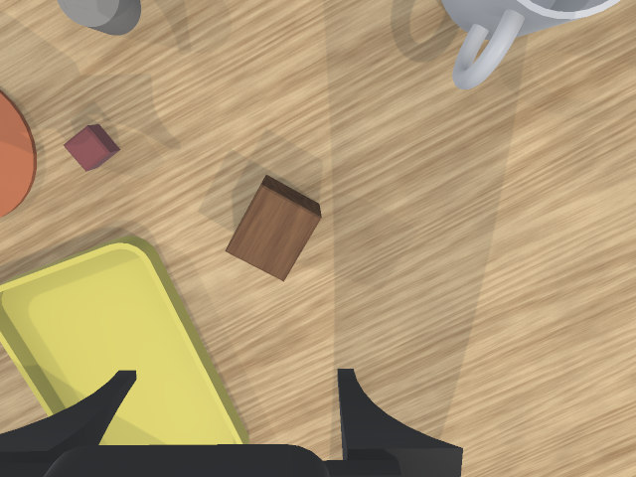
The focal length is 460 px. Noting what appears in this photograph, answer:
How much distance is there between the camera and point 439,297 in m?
0.33

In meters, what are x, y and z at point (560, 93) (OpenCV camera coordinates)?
(0.154, -0.092, 0.295)

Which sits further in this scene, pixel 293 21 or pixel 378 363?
pixel 378 363

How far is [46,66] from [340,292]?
235mm

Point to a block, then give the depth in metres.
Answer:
(274, 229), 0.273 metres

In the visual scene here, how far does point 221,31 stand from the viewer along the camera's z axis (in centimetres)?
27.8

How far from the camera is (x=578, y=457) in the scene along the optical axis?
0.38 metres

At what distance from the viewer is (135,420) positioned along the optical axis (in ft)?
1.15

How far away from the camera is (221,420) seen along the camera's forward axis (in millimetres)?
353

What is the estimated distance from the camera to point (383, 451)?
0.11 metres

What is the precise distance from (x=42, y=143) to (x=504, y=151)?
0.30m

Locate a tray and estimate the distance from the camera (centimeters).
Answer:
(110, 332), 32.9 centimeters

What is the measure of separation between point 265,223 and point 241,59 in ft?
0.34

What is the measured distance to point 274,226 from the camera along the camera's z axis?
273 mm

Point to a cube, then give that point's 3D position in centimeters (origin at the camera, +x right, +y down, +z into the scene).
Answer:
[91,147], at (-13.4, -5.4, 27.6)

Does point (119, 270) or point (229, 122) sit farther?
point (119, 270)

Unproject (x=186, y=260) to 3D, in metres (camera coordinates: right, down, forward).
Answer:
(-0.090, 0.015, 0.318)

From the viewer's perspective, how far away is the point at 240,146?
11.72 inches

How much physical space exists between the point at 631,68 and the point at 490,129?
0.307 feet
